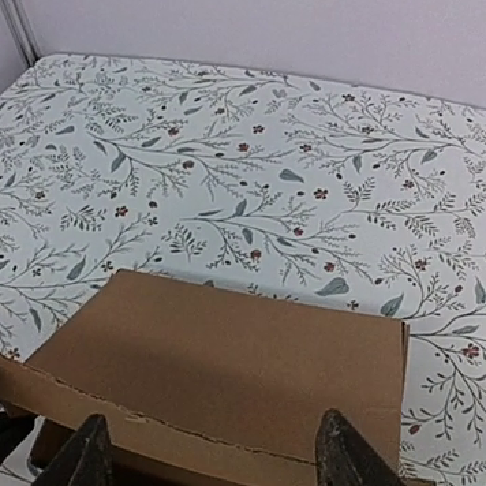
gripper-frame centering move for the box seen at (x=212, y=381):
right: 0.3 cm, down: 14.6 cm
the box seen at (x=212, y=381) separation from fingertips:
20.8 cm
